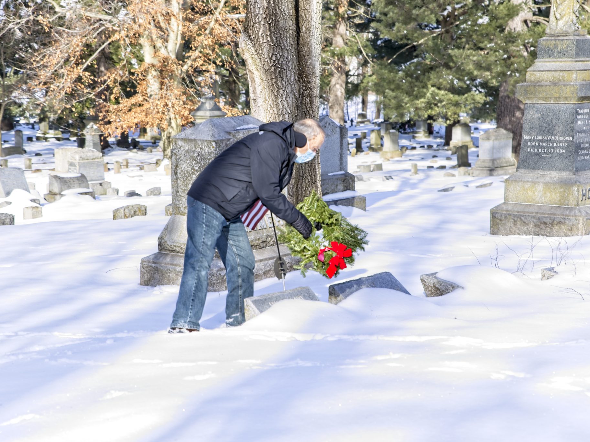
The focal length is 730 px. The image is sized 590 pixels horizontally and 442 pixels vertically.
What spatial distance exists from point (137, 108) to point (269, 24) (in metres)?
15.4

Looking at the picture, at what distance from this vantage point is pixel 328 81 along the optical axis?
28913 millimetres

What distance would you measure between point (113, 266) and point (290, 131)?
12.1ft

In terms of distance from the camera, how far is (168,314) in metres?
5.82

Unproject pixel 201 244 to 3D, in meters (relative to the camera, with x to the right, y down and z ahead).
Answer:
(-0.61, 0.16, 4.77)

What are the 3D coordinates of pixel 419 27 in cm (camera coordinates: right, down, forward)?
(485, -757, 2838)

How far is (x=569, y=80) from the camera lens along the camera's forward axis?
8.43 m

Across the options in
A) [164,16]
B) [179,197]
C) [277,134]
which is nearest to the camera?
[277,134]

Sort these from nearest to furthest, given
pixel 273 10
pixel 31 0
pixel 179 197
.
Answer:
pixel 179 197 → pixel 273 10 → pixel 31 0

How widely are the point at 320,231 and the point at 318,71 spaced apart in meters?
3.92

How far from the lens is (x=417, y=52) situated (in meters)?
27.9

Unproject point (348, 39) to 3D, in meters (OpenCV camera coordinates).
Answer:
(2.02, -6.93, 27.75)

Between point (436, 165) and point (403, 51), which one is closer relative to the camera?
point (436, 165)

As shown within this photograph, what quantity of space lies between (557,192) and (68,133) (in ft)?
102

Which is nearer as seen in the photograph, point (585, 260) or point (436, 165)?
point (585, 260)

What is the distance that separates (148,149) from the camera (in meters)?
29.3

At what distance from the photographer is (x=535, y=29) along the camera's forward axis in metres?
20.8

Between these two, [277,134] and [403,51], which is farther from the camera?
[403,51]

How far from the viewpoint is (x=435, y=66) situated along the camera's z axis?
84.2ft

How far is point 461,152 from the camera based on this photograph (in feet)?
70.0

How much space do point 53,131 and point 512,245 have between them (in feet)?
110

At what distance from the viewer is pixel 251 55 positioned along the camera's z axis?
8.56m

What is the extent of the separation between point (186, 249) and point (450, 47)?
21456 mm
